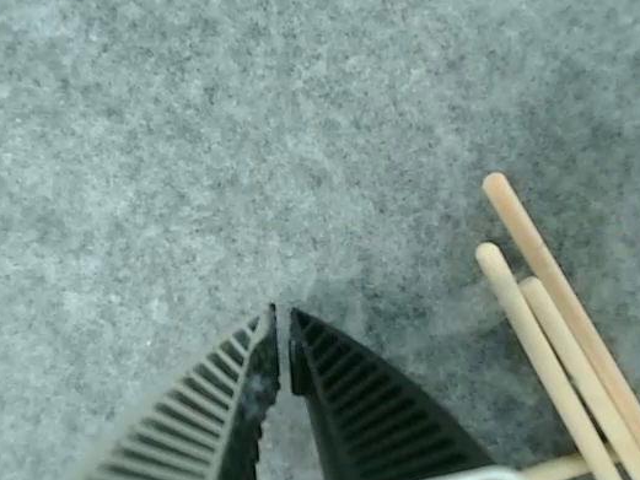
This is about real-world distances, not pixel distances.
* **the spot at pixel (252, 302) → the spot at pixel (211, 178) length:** 3 cm
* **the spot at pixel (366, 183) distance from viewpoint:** 13 cm
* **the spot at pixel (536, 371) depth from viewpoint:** 14 cm
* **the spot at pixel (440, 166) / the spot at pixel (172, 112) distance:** 6 cm
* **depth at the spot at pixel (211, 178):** 13 cm
